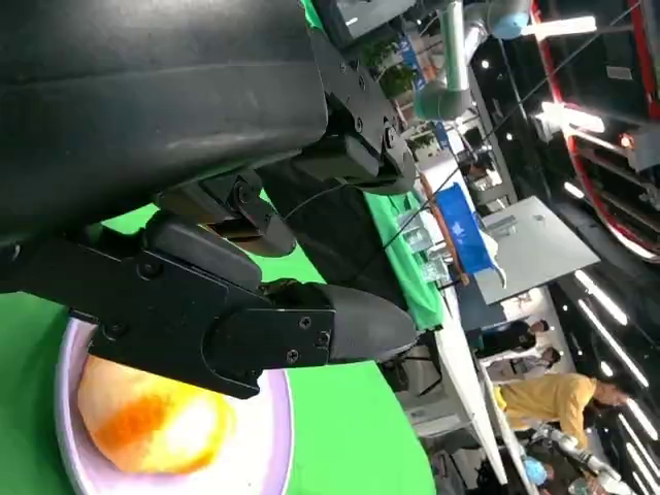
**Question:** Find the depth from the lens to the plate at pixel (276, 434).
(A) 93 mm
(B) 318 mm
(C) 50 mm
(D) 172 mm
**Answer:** B

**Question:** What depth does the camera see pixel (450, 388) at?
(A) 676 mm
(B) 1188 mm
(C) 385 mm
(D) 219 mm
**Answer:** B

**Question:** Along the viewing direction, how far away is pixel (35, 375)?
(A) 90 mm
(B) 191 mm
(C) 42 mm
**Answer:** B

